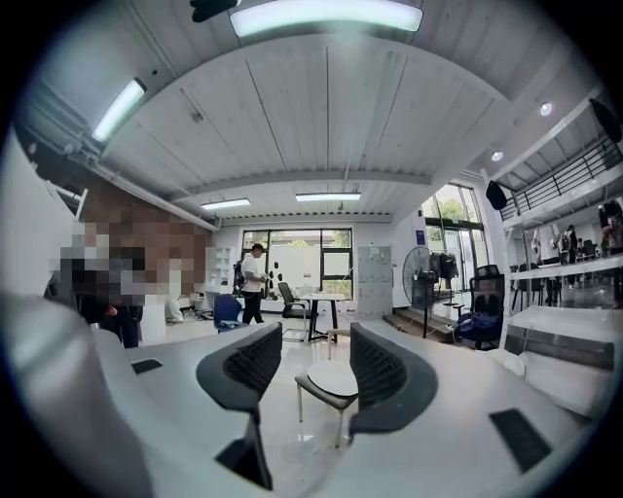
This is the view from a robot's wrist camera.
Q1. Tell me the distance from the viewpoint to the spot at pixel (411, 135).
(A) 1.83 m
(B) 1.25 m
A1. (A)

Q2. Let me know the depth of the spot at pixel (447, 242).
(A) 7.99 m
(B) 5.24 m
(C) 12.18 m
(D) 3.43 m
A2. (B)

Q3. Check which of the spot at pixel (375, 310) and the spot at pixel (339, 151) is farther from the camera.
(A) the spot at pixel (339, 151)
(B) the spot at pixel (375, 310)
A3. (B)

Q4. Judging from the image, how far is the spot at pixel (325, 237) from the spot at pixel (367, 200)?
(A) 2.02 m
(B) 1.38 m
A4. (A)

